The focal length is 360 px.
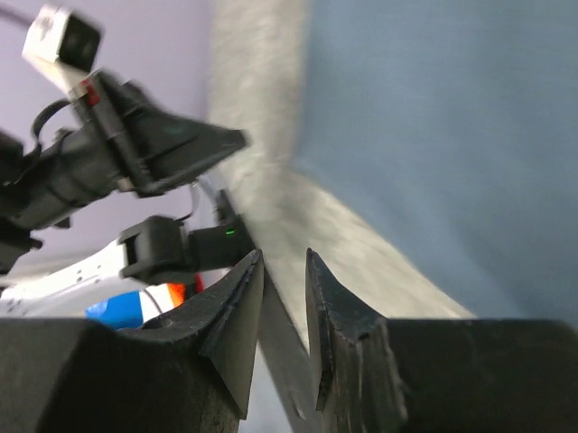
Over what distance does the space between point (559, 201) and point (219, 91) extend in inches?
19.93

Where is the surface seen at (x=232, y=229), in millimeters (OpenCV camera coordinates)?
(-92, 21, 512)

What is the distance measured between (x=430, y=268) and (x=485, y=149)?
0.072m

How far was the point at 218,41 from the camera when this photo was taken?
52.8cm

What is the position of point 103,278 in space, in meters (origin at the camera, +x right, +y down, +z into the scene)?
(-0.245, 0.081, 0.446)

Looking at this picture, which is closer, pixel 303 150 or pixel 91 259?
pixel 303 150

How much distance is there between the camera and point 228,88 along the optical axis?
0.507m

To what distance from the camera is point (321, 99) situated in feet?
0.924

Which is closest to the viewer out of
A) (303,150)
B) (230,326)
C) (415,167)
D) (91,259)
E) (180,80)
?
(230,326)

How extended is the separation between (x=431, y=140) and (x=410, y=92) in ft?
0.101

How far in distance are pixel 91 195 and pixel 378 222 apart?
23.9cm

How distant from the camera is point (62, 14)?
0.264 metres

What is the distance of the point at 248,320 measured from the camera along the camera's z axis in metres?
0.116

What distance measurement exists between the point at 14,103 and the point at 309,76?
52.5cm

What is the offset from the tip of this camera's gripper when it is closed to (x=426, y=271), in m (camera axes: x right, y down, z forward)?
(0.079, 0.014, 0.051)

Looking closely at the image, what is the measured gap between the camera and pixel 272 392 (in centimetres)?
47.6

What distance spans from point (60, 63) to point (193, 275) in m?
0.293

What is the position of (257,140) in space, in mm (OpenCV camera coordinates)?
(-46, -89, 424)

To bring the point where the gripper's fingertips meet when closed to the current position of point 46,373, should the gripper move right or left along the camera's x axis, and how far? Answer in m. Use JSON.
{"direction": "left", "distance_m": 0.017}

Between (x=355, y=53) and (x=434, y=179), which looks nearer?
(x=434, y=179)

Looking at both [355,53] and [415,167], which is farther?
[355,53]

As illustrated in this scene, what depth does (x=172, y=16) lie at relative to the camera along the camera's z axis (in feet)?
1.840

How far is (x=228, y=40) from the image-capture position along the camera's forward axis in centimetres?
48.0

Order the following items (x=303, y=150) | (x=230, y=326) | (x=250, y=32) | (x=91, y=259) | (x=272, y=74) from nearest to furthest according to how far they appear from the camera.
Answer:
(x=230, y=326) < (x=303, y=150) < (x=272, y=74) < (x=250, y=32) < (x=91, y=259)

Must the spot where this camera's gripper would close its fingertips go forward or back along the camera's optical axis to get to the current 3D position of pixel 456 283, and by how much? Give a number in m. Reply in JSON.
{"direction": "forward", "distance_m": 0.033}

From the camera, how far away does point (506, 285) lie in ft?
0.514

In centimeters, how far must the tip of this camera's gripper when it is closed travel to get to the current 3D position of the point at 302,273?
20.7
